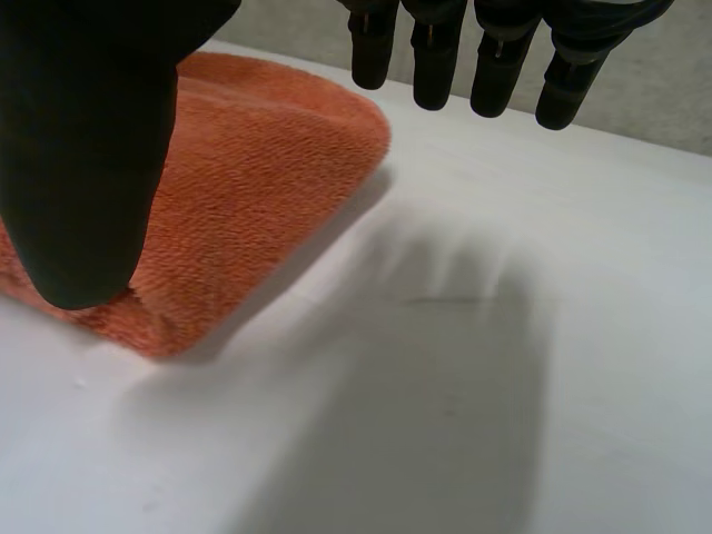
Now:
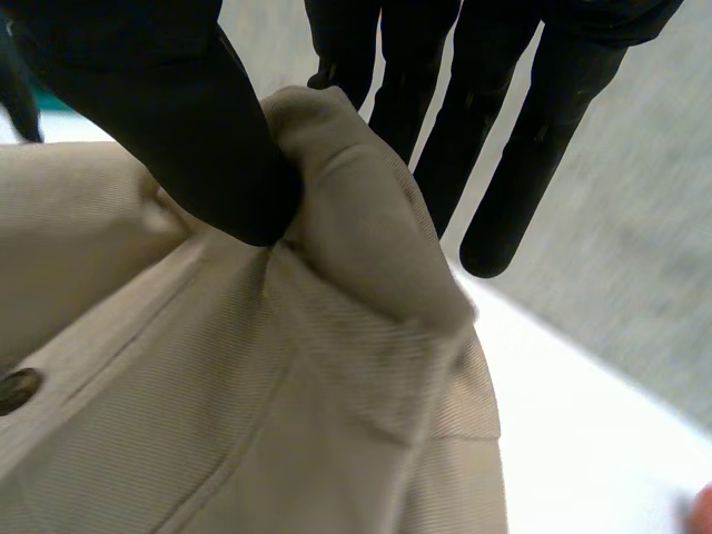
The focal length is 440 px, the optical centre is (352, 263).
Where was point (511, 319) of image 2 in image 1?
[587, 135]
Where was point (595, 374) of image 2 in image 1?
[697, 161]
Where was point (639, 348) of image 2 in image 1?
out of view
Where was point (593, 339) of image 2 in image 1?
[687, 134]
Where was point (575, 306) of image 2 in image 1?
[657, 104]
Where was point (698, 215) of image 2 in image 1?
out of view
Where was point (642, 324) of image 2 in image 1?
out of view
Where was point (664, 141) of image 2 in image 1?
out of view
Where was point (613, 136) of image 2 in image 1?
out of view
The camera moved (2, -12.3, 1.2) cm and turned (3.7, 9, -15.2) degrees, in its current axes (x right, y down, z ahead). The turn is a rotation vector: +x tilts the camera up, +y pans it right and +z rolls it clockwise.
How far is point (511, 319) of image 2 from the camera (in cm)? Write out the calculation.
Match in image 1: (587, 135)
Lens distortion: small
Without the rotation = (587, 135) rotated by (-3.7, -9, 15.2) degrees = (522, 224)
Parallax in y = 224 − 319 = -95 px
Pixels from centre = 224 − 263 = -39 px
Depth = (focal length × move down − pixels from centre × move ahead) / parallax = (440 × (-12.3) − (-39) × 1.2) / (-95) = (-5412 − (-46.8)) / (-95) = -5365.2 / (-95) = 56.5 cm
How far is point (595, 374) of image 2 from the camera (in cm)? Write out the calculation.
Match in image 1: (697, 161)
Lens distortion: small
Without the rotation = (697, 161) rotated by (-3.7, -9, 15.2) degrees = (605, 274)
Parallax in y = 274 − 374 = -100 px
Pixels from centre = 274 − 263 = 11 px
Depth = (focal length × move down − pixels from centre × move ahead) / parallax = (440 × (-12.3) − 11 × 1.2) / (-100) = (-5412 − 13.2) / (-100) = -5425.2 / (-100) = 54.3 cm
